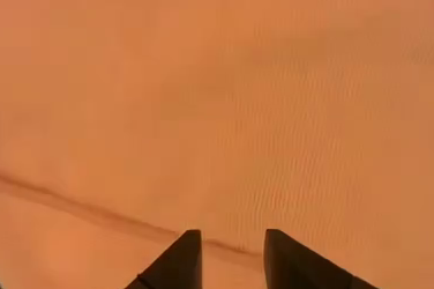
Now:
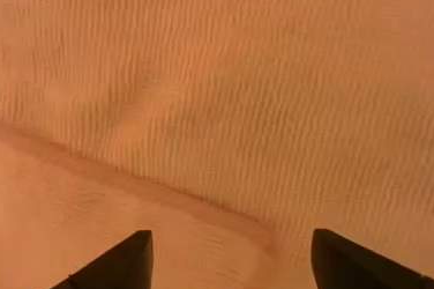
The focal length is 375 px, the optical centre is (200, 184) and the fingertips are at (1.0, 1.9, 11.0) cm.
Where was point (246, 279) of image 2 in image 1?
out of view
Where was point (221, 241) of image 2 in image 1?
[239, 273]
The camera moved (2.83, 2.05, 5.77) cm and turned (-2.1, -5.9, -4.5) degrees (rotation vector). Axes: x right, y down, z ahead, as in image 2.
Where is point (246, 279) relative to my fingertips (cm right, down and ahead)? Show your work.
Same point in image 1: out of view, so can't triangulate
Depth by eye ≈ 13.2 cm
Right of the camera = (x - centre x) × depth / focal length = (246 - 200) × 13.2 / 375 = 1.6 cm
Down from the camera = (y - centre y) × depth / focal length = (279 - 184) × 13.2 / 375 = 3.3 cm
Offset = (right, down, depth) - fingertips = (1.6, 3.3, 13.2) - (1.0, 1.9, 11.0) = (0.6, 1.4, 2.2) cm
Would closing now pinch that exact spot? no
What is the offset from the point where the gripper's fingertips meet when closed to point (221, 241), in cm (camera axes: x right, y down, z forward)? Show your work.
Same point in image 1: (239, 273)
Lens distortion: small
With the camera's turn undone = (239, 273) rotated by (2.1, 5.9, 4.5) degrees = (271, 264)
Disparity in x = 271 - 221 = 50 px
Pixels from centre = 271 - 200 = 71 px
Depth = (focal length × move right - pixels from centre × move ahead) / disparity = (375 × 2.83 - 71 × 5.77) / 50 = (1061.25 - 409.67) / 50 = 651.58 / 50 = 13.0 cm
Right of the camera = (x - centre x) × depth / focal length = (221 - 200) × 13.0 / 375 = 0.7 cm
Down from the camera = (y - centre y) × depth / focal length = (241 - 184) × 13.0 / 375 = 2.0 cm
Offset = (right, down, depth) - fingertips = (0.7, 2.0, 13.0) - (1.0, 1.9, 11.0) = (-0.3, 0.1, 2.0) cm
Would closing now pinch that exact spot? no
